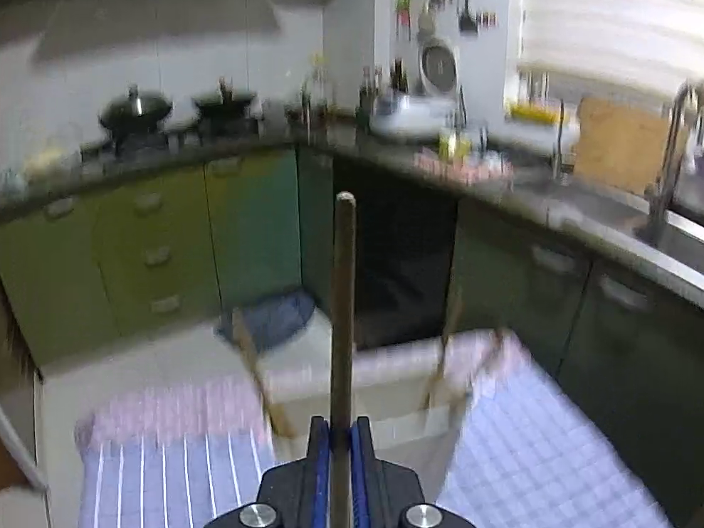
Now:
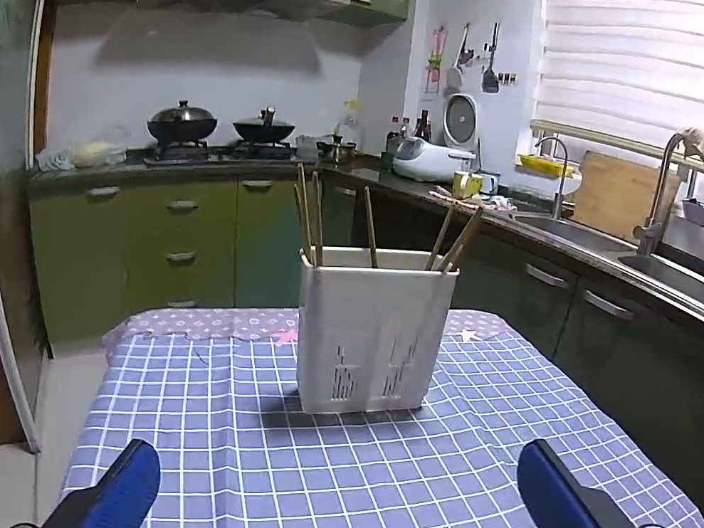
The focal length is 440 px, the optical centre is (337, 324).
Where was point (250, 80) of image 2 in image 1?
[204, 49]
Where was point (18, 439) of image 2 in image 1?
[24, 482]
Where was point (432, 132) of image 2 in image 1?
[409, 82]
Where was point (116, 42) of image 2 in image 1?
[53, 36]
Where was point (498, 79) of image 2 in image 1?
[476, 21]
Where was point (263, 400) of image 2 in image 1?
out of view
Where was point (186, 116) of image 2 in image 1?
[138, 108]
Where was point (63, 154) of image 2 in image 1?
[15, 168]
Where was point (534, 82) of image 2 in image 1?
[516, 21]
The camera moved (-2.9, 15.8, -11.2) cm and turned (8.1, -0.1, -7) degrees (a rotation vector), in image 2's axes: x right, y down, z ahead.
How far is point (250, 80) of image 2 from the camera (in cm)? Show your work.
Same point in image 1: (204, 49)
Lens distortion: too large to triangulate
Depth ≈ 203.2 cm
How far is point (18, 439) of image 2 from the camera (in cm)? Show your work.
Same point in image 1: (24, 482)
Lens distortion: too large to triangulate
Depth ≈ 117.4 cm
